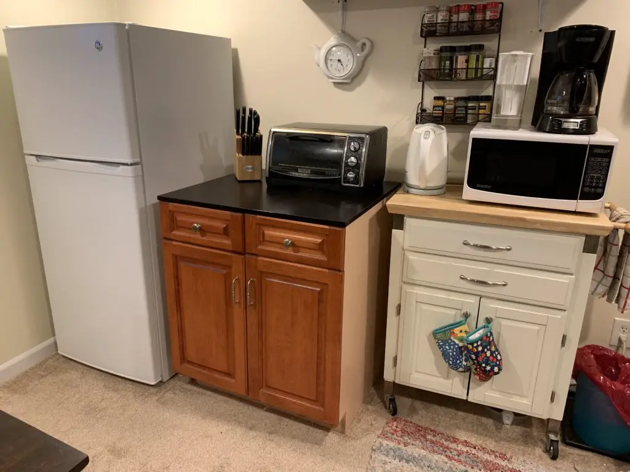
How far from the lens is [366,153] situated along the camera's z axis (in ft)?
6.07

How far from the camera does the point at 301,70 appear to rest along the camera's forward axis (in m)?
2.29

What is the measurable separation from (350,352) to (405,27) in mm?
1378

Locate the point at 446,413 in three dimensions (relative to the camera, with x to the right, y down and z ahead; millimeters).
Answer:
(567, 763, 2064)

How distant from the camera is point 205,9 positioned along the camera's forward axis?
2.39 m

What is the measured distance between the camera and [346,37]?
2129 millimetres

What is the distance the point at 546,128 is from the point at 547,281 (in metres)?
0.53

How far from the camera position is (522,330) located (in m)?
1.75

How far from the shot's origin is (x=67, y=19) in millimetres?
2305

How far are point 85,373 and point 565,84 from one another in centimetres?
240

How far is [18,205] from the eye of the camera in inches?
87.2

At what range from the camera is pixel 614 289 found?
67.2 inches

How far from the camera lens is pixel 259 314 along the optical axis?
1853 mm

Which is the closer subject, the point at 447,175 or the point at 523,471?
the point at 523,471

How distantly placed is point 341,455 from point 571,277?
106 centimetres

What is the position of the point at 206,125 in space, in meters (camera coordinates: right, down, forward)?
(-0.49, -0.50, 2.18)

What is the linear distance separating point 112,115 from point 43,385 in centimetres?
132

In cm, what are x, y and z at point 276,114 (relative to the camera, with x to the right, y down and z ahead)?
(-19, -61, 240)

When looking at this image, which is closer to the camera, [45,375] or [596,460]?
[596,460]

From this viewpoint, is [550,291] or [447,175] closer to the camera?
[550,291]

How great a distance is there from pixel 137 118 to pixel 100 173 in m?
0.28
